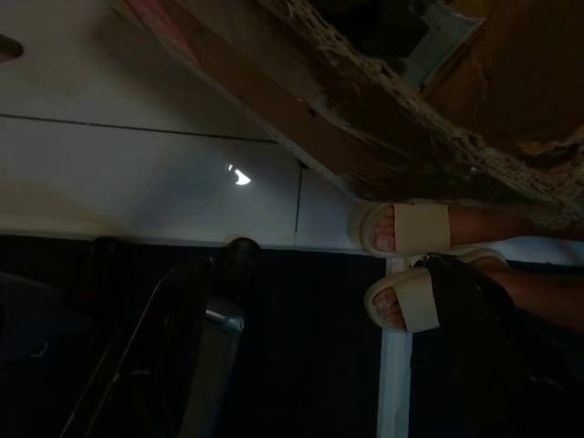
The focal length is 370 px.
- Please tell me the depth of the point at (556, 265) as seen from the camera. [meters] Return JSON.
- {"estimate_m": 0.665}
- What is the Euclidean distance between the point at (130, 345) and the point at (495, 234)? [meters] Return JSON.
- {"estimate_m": 0.614}
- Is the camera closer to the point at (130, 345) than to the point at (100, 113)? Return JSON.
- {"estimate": true}
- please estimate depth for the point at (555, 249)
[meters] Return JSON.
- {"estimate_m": 0.665}
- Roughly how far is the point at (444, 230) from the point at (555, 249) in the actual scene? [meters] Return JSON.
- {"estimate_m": 0.247}
